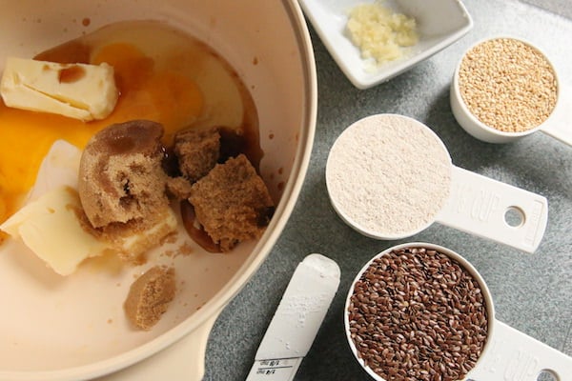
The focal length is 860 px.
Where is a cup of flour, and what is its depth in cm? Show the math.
Pixel: (421, 187)
Edges: (328, 156), (545, 227)
Size in pixels = √((545 - 328)² + (227 - 156)²) = 228 px
Real size ≈ 11.7 cm
Depth = focal length · real size / size in pixels = 860 · 11.7 / 228 = 44.1 cm
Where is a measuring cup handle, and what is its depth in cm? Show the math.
Pixel: (493, 210)
Edges: (450, 194), (545, 228)
Size in pixels = √((545 - 450)² + (228 - 194)²) = 101 px
Real size ≈ 5.2 cm
Depth = focal length · real size / size in pixels = 860 · 5.2 / 101 = 44.3 cm
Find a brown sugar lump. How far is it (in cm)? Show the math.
Pixel: (123, 173)
Edges: (104, 226), (141, 120)
Size in pixels = √((141 - 104)² + (226 - 120)²) = 112 px
Real size ≈ 5.3 cm
Depth = focal length · real size / size in pixels = 860 · 5.3 / 112 = 40.7 cm
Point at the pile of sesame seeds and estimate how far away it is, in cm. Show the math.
Pixel: (507, 85)
Edges: (463, 57), (551, 112)
Size in pixels = √((551 - 463)² + (112 - 57)²) = 104 px
Real size ≈ 5.4 cm
Depth = focal length · real size / size in pixels = 860 · 5.4 / 104 = 44.7 cm
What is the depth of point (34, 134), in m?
0.429
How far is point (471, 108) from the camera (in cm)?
44.5
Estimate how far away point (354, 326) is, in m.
0.423
